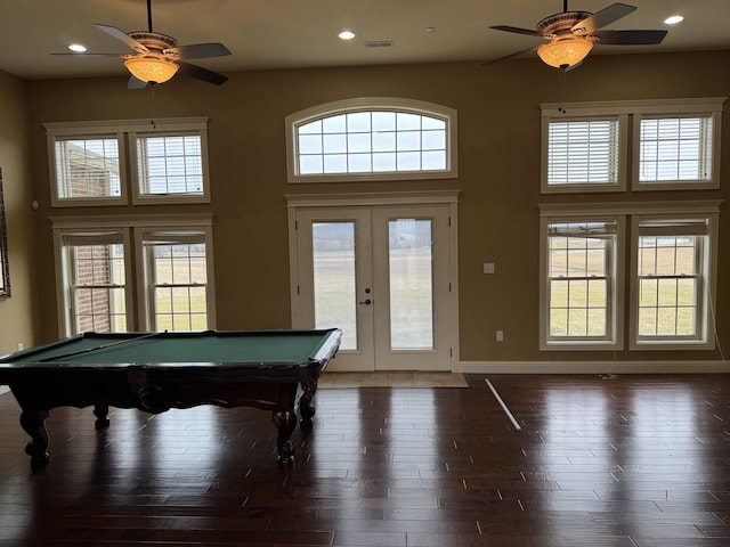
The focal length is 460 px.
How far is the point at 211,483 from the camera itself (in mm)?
3084

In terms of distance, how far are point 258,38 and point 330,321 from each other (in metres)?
3.23

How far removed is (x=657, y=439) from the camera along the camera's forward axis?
3.64 metres

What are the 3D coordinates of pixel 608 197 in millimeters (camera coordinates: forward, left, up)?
(5398, -2835, 883)

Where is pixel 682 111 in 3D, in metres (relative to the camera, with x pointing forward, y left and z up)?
(5.29, -3.62, 1.85)

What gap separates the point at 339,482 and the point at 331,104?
420cm

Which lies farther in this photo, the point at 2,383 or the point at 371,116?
the point at 371,116

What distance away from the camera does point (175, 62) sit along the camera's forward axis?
342 cm

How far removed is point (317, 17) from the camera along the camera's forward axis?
14.2 feet

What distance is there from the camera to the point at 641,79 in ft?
17.4

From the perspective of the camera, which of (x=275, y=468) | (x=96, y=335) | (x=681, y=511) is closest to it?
(x=681, y=511)

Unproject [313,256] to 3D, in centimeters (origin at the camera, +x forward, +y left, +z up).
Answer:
(570, 64, 20)

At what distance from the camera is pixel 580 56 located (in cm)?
325

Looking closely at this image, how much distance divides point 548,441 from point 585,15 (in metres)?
3.04

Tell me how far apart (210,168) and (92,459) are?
3.45m

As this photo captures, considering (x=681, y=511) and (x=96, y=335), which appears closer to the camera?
(x=681, y=511)

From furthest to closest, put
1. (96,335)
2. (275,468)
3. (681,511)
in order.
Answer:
(96,335) → (275,468) → (681,511)

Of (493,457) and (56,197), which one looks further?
(56,197)

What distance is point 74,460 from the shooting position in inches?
136

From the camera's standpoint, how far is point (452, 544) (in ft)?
7.96

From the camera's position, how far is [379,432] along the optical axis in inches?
153

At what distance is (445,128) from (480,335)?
2.55 metres

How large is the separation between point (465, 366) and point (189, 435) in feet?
10.6
